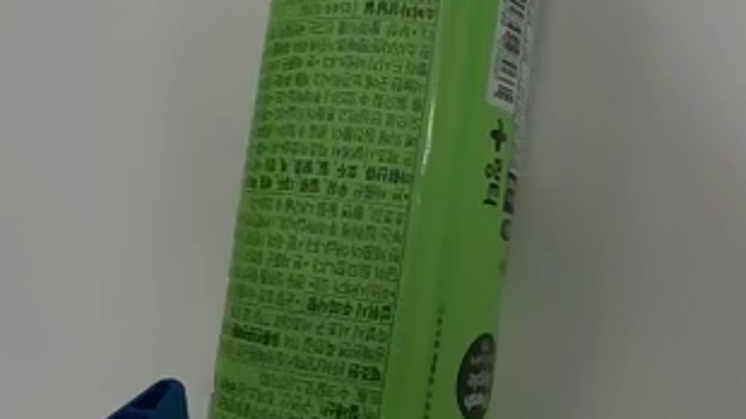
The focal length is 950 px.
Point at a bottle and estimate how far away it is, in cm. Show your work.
Location: (391, 244)
Endpoints: (225, 309), (497, 343)
Span in pixels = √((497 − 225)² + (343 − 309)²) = 274 px
Physical span ≈ 6.0 cm
Depth = focal length × physical span / span in pixels = 950 × 6.0 / 274 = 20.8 cm
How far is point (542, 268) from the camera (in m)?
0.245
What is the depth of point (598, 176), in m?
0.245
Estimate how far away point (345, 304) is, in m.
0.192
